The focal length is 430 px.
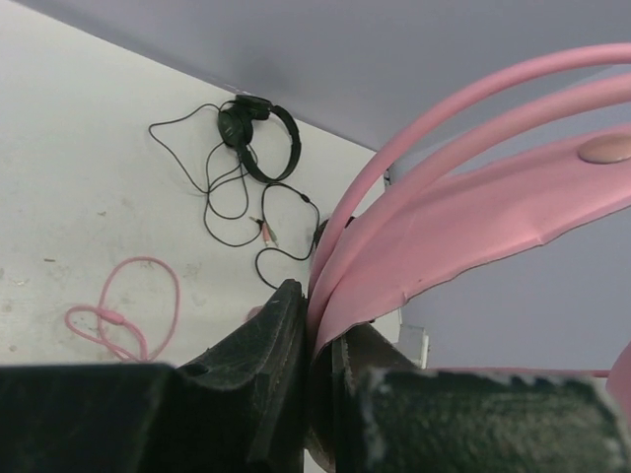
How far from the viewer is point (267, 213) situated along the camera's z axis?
80.4 centimetres

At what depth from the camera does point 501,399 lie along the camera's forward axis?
0.104 feet

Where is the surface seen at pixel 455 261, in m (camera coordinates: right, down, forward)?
(0.030, 0.005, 0.091)

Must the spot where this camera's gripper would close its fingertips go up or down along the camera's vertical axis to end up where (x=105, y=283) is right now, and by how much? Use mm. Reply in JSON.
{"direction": "down", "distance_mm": 45}

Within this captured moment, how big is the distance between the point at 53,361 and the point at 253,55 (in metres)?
0.548

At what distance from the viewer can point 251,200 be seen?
78.8 centimetres

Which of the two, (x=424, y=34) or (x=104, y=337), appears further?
(x=424, y=34)

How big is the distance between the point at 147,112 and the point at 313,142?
1.185ft

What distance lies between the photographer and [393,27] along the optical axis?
2.211ft

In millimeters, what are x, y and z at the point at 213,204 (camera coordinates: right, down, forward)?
(-171, -54, 730)

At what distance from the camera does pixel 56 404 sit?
3.3cm

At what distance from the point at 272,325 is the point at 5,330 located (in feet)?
1.764

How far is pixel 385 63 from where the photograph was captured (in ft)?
2.496

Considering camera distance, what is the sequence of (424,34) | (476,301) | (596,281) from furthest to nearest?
(476,301), (596,281), (424,34)

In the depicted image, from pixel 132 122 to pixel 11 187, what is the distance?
0.646 ft

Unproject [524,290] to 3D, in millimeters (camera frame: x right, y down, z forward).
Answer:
(426, 109, 848)

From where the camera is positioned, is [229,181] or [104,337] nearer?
[104,337]

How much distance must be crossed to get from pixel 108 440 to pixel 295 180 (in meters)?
0.851

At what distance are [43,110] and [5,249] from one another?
197 millimetres

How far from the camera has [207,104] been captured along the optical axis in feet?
2.532

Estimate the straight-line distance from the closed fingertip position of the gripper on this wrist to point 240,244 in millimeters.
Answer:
612

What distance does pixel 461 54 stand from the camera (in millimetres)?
738

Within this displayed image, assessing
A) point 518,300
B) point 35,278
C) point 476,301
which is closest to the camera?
point 35,278

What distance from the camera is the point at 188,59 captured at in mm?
743

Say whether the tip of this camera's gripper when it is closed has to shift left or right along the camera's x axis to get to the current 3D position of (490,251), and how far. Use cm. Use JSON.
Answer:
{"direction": "right", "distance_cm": 3.5}

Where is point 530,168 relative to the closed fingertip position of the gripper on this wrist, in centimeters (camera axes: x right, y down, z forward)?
(4.7, -3.4, -5.5)

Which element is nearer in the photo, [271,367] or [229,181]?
[271,367]
